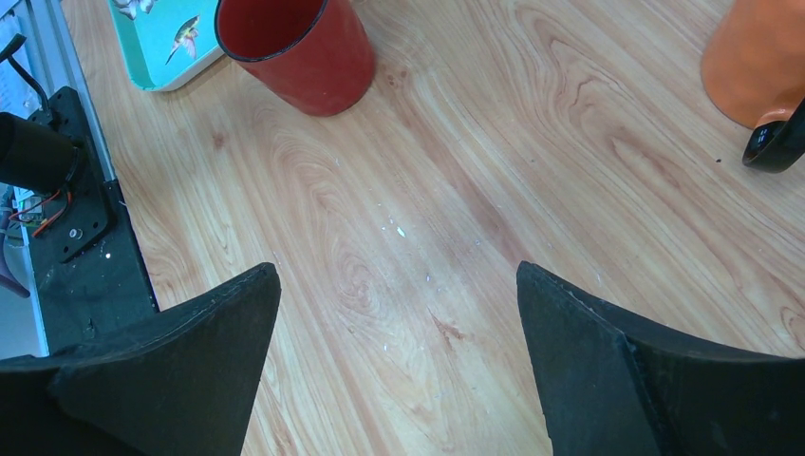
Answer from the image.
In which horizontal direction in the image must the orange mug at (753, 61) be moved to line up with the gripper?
left
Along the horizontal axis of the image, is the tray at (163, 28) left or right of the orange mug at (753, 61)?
left
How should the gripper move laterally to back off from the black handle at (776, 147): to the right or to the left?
left
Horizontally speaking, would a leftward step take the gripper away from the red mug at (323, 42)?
no
